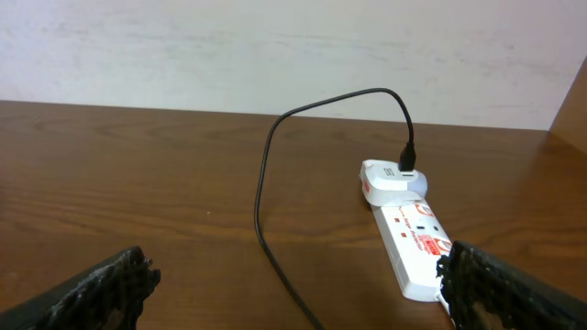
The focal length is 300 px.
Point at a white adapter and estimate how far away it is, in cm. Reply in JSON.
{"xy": [416, 241], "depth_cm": 29.4}
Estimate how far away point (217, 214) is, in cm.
34.7
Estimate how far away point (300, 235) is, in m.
0.325
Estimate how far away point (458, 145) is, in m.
0.533
